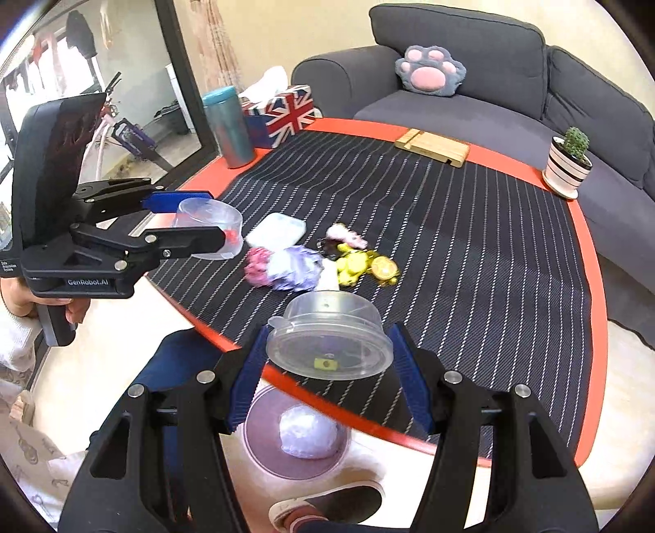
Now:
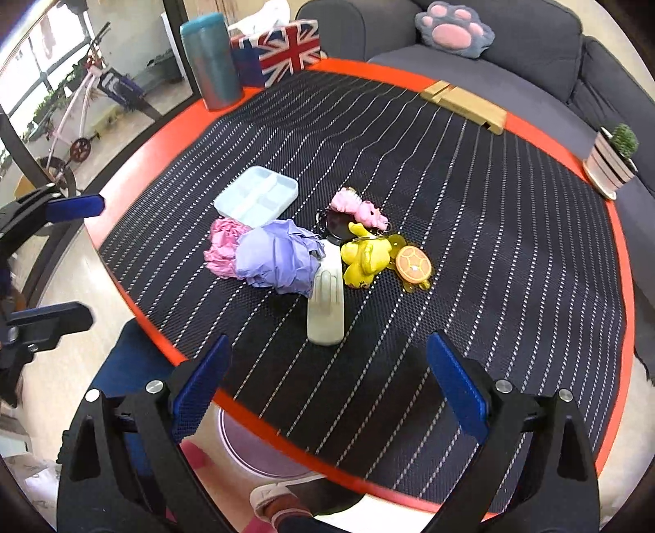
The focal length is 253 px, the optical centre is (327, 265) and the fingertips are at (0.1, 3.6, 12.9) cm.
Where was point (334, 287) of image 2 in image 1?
[332, 285]
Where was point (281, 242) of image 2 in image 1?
[296, 257]
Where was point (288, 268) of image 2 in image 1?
[302, 272]
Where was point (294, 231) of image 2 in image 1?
[304, 250]
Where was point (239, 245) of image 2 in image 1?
[269, 262]
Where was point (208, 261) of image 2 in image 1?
[247, 273]
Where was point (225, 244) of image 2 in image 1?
[259, 262]
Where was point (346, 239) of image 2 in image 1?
[338, 255]
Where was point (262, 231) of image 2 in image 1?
[284, 252]
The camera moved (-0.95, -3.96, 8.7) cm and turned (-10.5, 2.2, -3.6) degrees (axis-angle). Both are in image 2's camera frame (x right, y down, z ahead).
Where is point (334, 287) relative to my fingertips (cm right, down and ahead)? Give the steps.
In image 1: (332, 285)
Lens distortion: small
With the camera's turn undone = (332, 285) rotated by (10.5, -2.2, 3.6) degrees = (322, 238)
Disparity in y = 238 - 287 = -49 px
Pixels from centre = 238 - 265 = -27 px
Depth = (focal length × move down - pixels from centre × move ahead) / disparity = (253 × (-3.96) - (-27) × 8.7) / (-49) = (-1001.88 - (-234.9)) / (-49) = -766.98 / (-49) = 15.7 cm
Right of the camera = (x - centre x) × depth / focal length = (334 - 327) × 15.7 / 253 = 0.4 cm
Down from the camera = (y - centre y) × depth / focal length = (287 - 265) × 15.7 / 253 = 1.4 cm
From the fingertips = (right, down, depth) - fingertips = (0.4, 1.4, 15.7) - (0.1, 3.6, 12.9) = (0.3, -2.2, 2.8) cm
Would closing now pinch that exact spot? no
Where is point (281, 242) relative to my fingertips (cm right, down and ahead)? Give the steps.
In image 1: (296, 257)
Lens distortion: small
With the camera's turn undone = (296, 257) rotated by (10.5, -2.2, 3.6) degrees = (287, 207)
Disparity in y = 207 - 242 = -35 px
Pixels from centre = 207 - 265 = -58 px
Depth = (focal length × move down - pixels from centre × move ahead) / disparity = (253 × (-3.96) - (-58) × 8.7) / (-35) = (-1001.88 - (-504.6)) / (-35) = -497.28 / (-35) = 14.2 cm
Right of the camera = (x - centre x) × depth / focal length = (281 - 327) × 14.2 / 253 = -2.6 cm
Down from the camera = (y - centre y) × depth / focal length = (242 - 265) × 14.2 / 253 = -1.3 cm
From the fingertips = (right, down, depth) - fingertips = (-2.6, -1.3, 14.2) - (0.1, 3.6, 12.9) = (-2.7, -4.9, 1.3) cm
Would closing now pinch that exact spot? no
